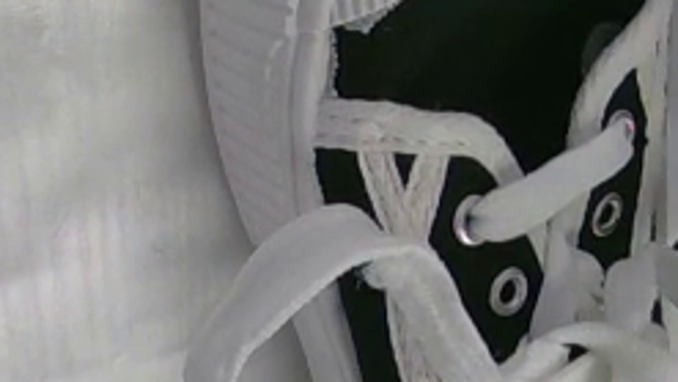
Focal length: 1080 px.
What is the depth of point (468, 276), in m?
0.184
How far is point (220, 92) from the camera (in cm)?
19.3
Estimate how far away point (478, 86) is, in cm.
18.2
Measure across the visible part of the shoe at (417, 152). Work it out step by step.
Actual size: about 8.9 cm
Opposite edges: (221, 145), (663, 162)
Size in the image = sqrt((663 - 221)^2 + (162 - 145)^2) = 442 px
